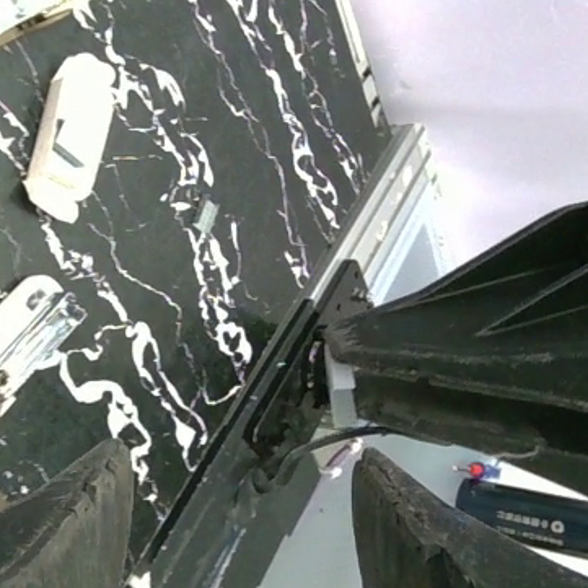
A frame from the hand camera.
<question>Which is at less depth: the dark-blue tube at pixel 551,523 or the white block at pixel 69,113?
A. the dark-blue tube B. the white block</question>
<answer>B</answer>
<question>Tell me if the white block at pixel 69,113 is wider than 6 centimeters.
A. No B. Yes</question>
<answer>A</answer>
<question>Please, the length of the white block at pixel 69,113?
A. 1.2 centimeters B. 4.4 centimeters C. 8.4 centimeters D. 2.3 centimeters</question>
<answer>C</answer>
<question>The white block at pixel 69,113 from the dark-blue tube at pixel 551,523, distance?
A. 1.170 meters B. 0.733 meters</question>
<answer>B</answer>
